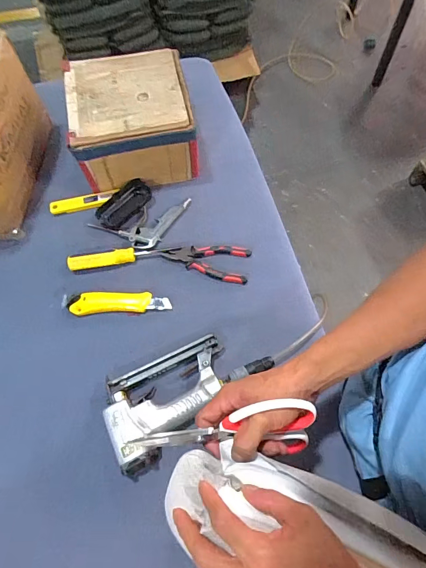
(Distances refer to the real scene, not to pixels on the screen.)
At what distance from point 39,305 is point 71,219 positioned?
0.176 metres

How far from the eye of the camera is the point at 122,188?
67.4cm

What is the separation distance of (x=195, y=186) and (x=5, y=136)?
1.104 ft

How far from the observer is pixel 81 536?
0.490m

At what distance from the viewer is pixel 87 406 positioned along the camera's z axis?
553 millimetres

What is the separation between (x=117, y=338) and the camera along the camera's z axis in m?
0.578

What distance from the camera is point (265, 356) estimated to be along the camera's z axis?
568mm

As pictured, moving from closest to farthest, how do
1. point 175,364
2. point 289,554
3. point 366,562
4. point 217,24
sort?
point 289,554 → point 366,562 → point 175,364 → point 217,24

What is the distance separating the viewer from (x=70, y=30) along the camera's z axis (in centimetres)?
155.0

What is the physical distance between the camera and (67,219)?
0.674 m

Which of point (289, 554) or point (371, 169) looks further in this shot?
point (371, 169)

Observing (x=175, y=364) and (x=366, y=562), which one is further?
(x=175, y=364)

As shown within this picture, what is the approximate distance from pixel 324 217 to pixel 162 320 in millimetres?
1157

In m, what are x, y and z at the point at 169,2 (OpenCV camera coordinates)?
(-0.195, -1.261, 1.607)

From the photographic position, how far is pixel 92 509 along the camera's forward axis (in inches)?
19.91

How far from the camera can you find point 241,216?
0.681 metres

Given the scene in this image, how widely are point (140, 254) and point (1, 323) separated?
0.249 metres

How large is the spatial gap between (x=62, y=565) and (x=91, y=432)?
162mm

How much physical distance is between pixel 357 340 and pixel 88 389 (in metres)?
0.406

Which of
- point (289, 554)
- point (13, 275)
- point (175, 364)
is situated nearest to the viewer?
point (289, 554)

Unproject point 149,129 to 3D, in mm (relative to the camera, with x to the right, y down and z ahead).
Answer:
(-105, -257, 598)

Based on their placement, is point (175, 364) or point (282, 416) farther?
point (175, 364)

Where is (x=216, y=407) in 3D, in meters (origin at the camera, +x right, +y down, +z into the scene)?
(0.003, 0.132, 0.385)
